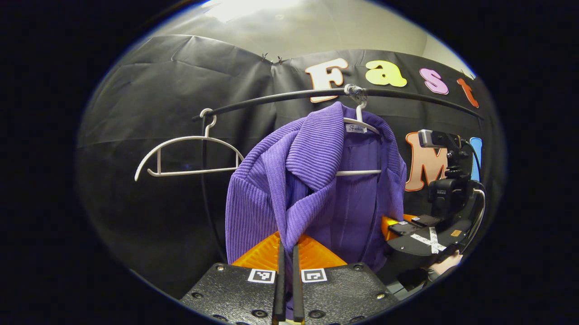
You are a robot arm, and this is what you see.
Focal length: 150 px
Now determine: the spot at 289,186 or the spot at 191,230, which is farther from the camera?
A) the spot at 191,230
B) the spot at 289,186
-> A)
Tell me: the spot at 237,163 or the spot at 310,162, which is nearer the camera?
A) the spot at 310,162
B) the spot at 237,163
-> A)
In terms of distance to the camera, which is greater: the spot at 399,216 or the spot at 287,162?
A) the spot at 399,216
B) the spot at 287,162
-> A)
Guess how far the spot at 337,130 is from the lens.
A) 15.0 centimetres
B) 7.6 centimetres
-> A)
